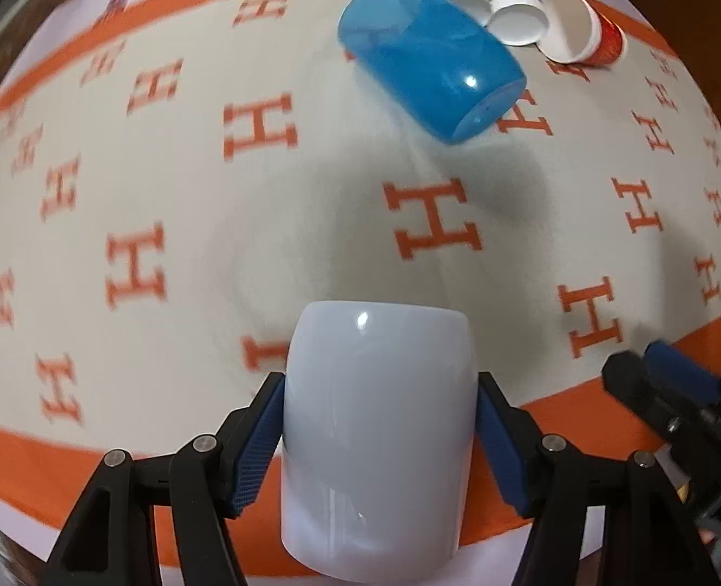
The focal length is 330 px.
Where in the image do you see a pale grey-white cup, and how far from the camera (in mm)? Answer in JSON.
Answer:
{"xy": [376, 434], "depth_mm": 89}

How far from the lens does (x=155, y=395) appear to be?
0.154 m

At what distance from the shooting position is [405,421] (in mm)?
89

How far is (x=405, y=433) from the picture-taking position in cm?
8.9

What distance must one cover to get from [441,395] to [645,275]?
0.662 feet

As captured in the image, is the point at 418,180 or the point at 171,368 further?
the point at 418,180

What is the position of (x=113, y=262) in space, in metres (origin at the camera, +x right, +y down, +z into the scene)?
(-0.154, -0.018, 0.165)

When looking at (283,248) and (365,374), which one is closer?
(365,374)

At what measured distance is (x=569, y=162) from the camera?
0.186 metres

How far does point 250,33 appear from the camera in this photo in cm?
19.9

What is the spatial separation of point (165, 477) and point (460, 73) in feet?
0.662

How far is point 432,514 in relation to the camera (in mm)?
86

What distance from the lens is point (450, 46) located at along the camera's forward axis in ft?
0.438

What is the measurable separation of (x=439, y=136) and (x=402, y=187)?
39 millimetres

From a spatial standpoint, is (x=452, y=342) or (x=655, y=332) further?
(x=655, y=332)

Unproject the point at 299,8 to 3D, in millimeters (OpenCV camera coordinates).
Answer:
(-58, -245, 206)

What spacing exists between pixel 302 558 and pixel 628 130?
0.367 metres

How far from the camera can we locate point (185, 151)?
17.8 centimetres
